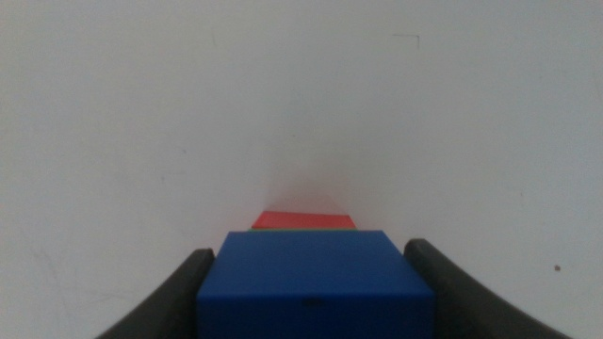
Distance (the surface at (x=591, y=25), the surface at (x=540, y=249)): 0.135 meters
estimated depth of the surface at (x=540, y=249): 0.252 meters
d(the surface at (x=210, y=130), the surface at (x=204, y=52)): 0.044 meters
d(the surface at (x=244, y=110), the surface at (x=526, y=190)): 0.171 meters
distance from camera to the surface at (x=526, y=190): 0.252 meters
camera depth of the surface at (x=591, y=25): 0.251 meters
